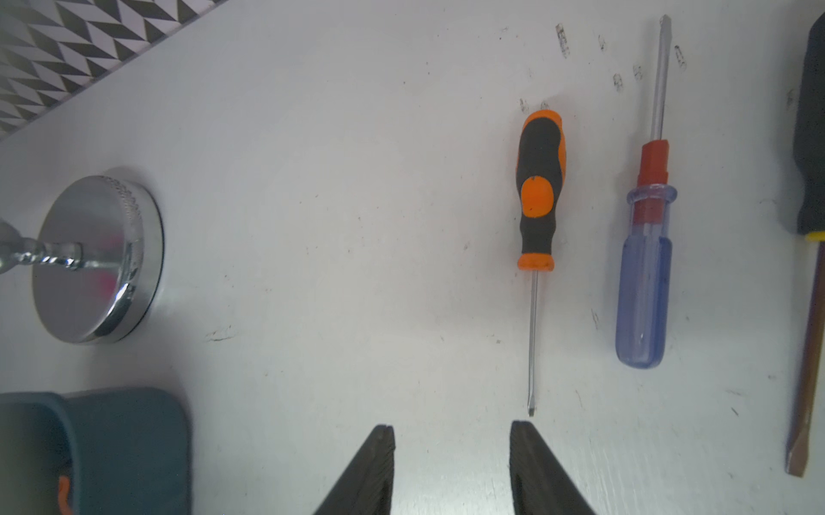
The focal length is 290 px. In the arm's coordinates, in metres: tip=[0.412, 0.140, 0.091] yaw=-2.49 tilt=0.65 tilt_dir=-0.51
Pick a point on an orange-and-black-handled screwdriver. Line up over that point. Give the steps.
Orange-and-black-handled screwdriver: at (542, 152)
Where the gripper would land: (480, 379)
Offset right in the picture ≈ 0.037 m
Offset up in the picture ≈ 0.113 m
Picture right, in the arm's axes = (cos(yaw), sin(yaw)) = (cos(-2.49), sin(-2.49)) = (-0.795, -0.606)
Picture up, in the arm's axes = (-sin(yaw), cos(yaw)) = (0.606, -0.795)
Move = offset right · picture right + offset up · picture up = 0.037 · (-0.795, -0.606) + 0.113 · (0.606, -0.795) = (0.039, -0.112) m
New position = tip + move = (0.412, 0.140) + (0.039, -0.112) = (0.451, 0.028) m
Distance to move = √(0.039² + (-0.112)²) = 0.119 m
Lined up already (within 0.02 m)? 0.119 ≥ 0.02, so no
